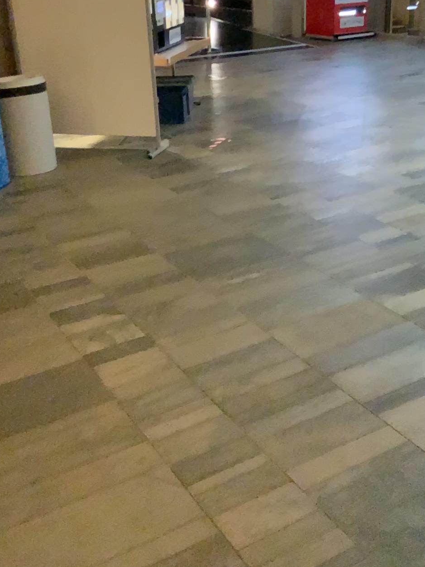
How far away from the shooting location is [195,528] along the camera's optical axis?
220 cm

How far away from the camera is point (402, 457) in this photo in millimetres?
2428

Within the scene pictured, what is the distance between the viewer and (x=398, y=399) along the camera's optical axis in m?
2.73

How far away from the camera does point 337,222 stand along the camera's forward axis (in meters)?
4.40

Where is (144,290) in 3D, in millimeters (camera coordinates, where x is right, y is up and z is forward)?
(-347, -35, 3698)

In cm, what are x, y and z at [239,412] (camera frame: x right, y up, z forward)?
(10, -48, 271)

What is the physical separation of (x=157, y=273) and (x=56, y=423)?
4.33 feet

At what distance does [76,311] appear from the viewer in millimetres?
3528

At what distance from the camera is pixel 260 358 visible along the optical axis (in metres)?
3.05

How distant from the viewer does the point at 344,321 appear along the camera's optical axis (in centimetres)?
330

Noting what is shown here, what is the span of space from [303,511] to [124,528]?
0.54 m

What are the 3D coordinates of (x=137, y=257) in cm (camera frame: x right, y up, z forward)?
(-42, 15, 410)

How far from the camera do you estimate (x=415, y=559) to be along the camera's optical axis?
2039 millimetres

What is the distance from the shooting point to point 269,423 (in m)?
2.64
